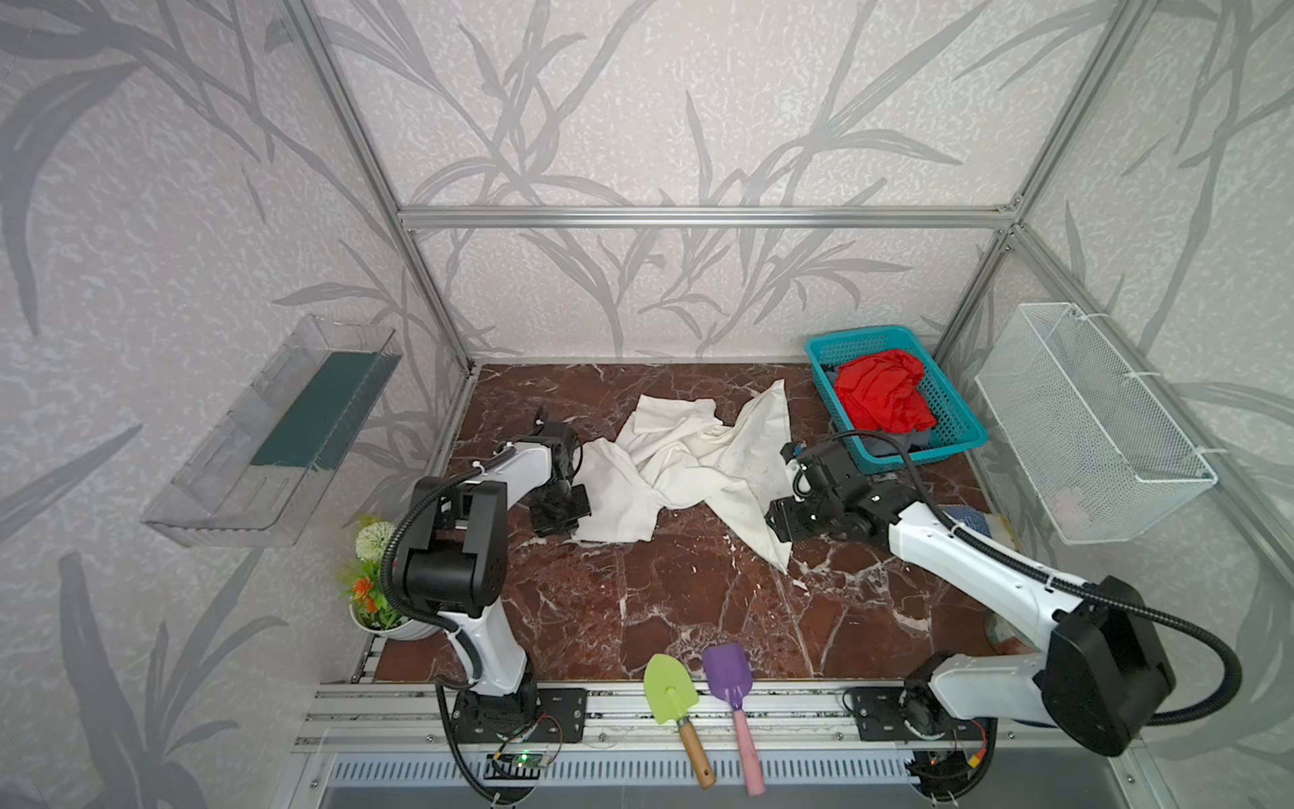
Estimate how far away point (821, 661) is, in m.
0.806
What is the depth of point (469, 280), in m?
1.099
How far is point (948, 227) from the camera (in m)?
1.018
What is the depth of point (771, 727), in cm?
74.5
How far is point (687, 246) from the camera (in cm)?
105.3
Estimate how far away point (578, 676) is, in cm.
79.2
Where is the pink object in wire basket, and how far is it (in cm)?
(1065, 510), 75.1 cm
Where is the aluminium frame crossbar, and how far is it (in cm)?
(966, 218), 97.4 cm
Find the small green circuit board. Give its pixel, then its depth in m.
(516, 766), 0.721 m
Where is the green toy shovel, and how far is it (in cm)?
(670, 696), 76.3 cm
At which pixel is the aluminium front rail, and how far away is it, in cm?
(331, 716), 76.3 cm
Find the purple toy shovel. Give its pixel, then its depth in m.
(728, 667), 0.790 m
